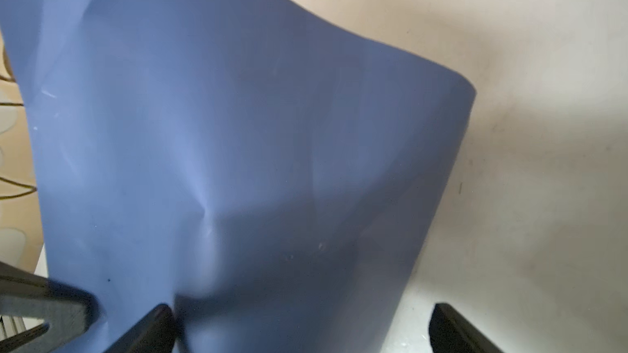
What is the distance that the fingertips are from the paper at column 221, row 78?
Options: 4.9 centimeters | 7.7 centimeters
7.7 centimeters
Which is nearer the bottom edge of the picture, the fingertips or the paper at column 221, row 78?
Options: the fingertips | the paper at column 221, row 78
the fingertips
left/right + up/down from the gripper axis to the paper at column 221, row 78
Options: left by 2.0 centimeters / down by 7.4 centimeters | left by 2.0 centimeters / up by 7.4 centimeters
left by 2.0 centimeters / up by 7.4 centimeters
